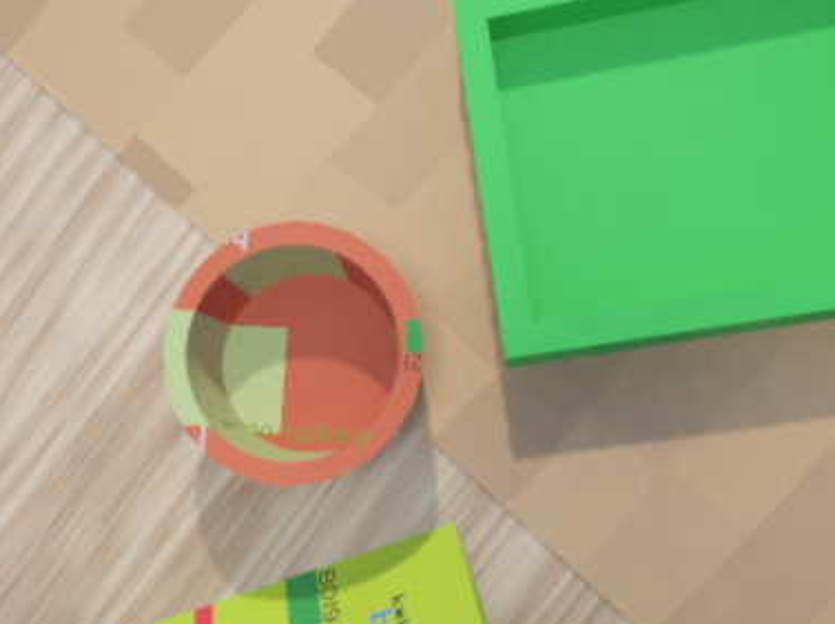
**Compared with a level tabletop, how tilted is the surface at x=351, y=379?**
about 0°

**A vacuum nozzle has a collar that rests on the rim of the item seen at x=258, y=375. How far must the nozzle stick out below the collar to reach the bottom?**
about 1.7 centimeters

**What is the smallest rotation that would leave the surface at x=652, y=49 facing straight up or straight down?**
about 0°

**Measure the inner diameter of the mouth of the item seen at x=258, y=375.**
about 4.2 centimeters

